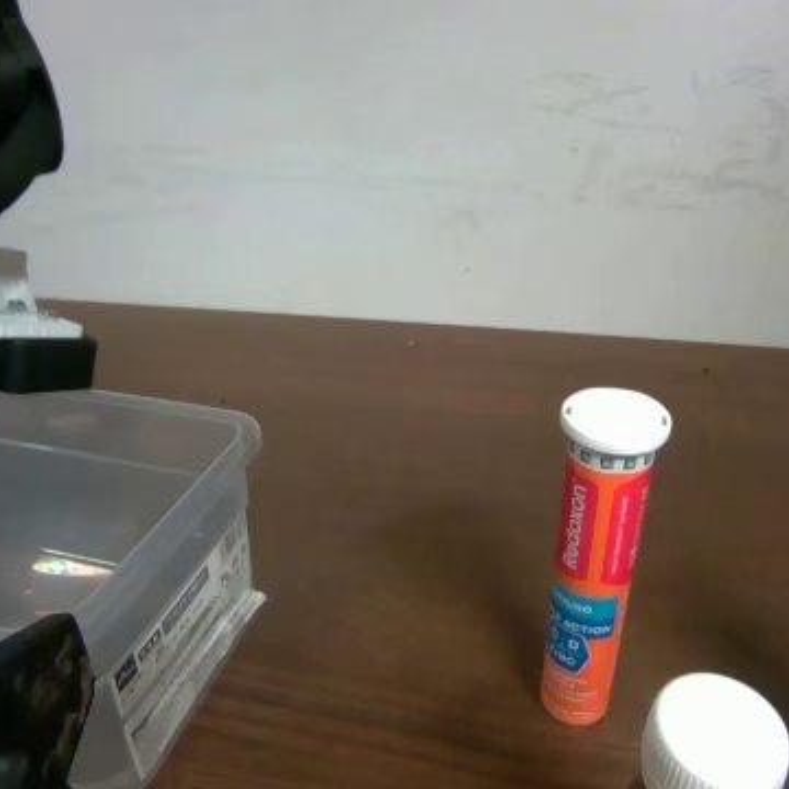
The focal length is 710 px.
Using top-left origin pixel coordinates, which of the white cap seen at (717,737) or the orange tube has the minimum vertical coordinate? the orange tube
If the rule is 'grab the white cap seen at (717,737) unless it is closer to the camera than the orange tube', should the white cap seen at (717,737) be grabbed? no
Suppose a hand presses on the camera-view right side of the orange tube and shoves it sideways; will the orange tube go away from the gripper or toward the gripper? toward the gripper
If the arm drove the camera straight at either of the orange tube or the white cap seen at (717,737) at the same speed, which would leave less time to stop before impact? the white cap
